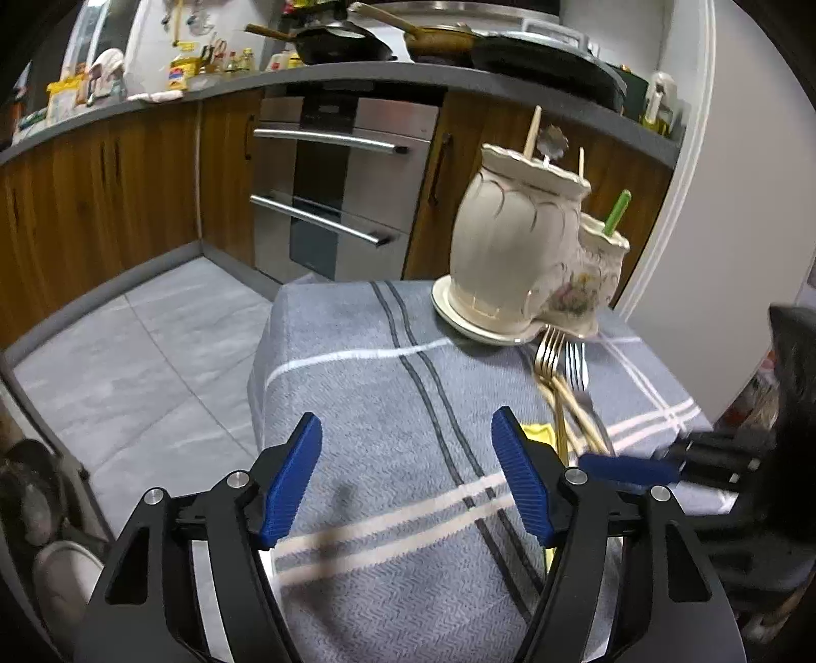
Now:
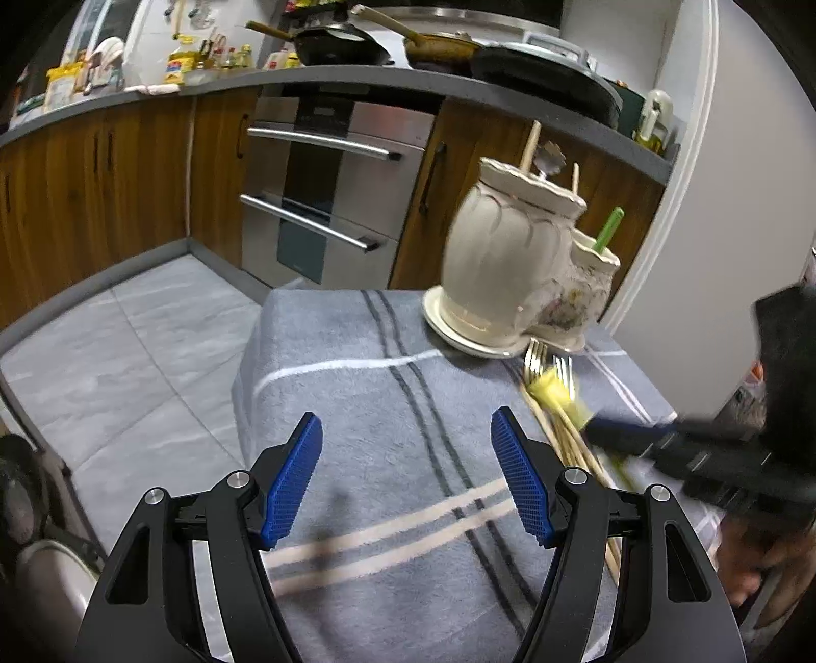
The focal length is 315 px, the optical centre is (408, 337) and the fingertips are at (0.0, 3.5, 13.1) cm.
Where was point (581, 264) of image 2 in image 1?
[590, 248]
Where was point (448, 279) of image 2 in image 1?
[455, 266]
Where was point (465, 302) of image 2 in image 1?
[473, 289]
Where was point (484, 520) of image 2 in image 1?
[495, 510]
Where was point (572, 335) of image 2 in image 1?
[585, 320]
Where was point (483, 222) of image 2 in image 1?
[487, 207]
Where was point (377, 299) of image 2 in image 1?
[386, 290]
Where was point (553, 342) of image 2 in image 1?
[565, 328]
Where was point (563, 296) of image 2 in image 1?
[573, 280]
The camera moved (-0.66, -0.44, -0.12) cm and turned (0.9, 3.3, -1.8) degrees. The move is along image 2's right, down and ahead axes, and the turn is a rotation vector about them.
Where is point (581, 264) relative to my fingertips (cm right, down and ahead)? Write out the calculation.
Same point in image 1: (590, 248)
Lens distortion: too large to triangulate
Estimated depth ≈ 23.3 cm
Right of the camera ≈ 14.7 cm
Down from the camera ≈ -6.1 cm
From the fingertips = (right, down, depth) - fingertips = (14.7, -6.1, 23.3) - (0.0, 3.5, 13.1) = (14.7, -9.6, 10.2) cm
Would closing now pinch that exact spot? no
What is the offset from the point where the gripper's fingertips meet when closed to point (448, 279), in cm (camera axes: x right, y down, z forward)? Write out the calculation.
Same point in image 1: (455, 266)
Lens distortion: small
Corrected for the turn = (455, 266) rotated by (-0.9, -3.3, 1.8) degrees = (439, 273)
Shift in x = 439 - 448 = -9 px, too small to triangulate
Estimated depth ≈ 24.5 cm
Right of the camera = (x - centre x) × depth / focal length = (448 - 408) × 24.5 / 315 = 3.1 cm
Down from the camera = (y - centre y) × depth / focal length = (279 - 337) × 24.5 / 315 = -4.5 cm
From the fingertips = (right, down, depth) - fingertips = (3.1, -4.5, 24.5) - (0.0, 3.5, 13.1) = (3.1, -8.0, 11.4) cm
Would closing now pinch that exact spot? no
